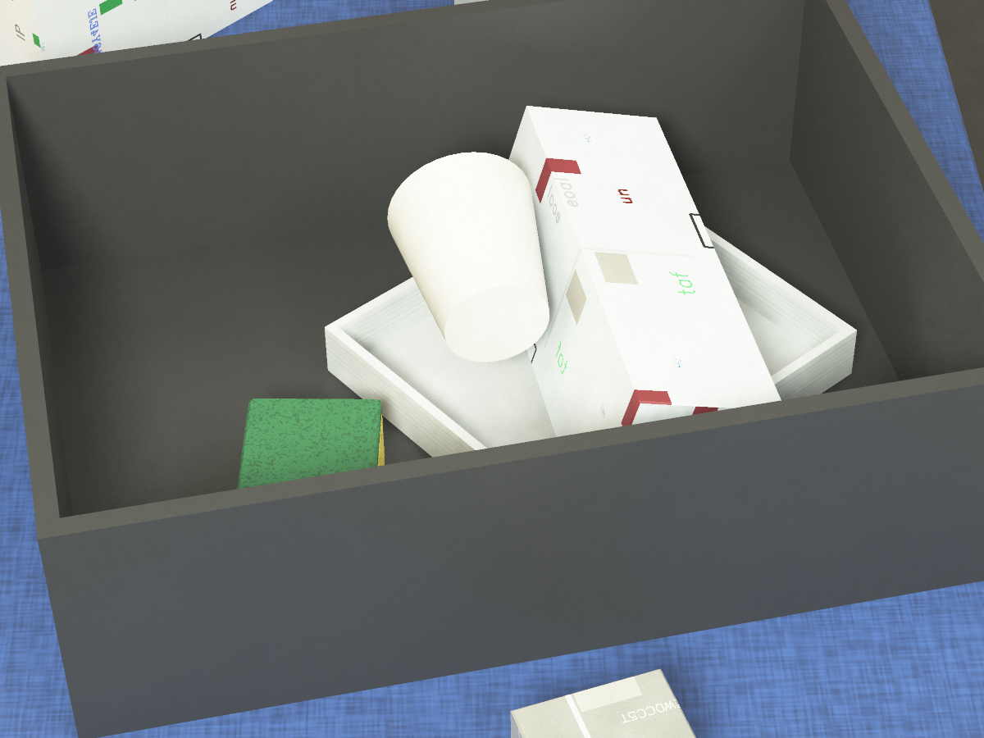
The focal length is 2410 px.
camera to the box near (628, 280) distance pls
1.042 m

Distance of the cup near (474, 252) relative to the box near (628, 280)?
0.068 m

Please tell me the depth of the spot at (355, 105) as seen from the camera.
1.153 m

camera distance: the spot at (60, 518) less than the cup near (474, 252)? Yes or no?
yes

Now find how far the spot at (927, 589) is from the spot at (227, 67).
0.399 m

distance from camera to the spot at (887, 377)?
1.118 m

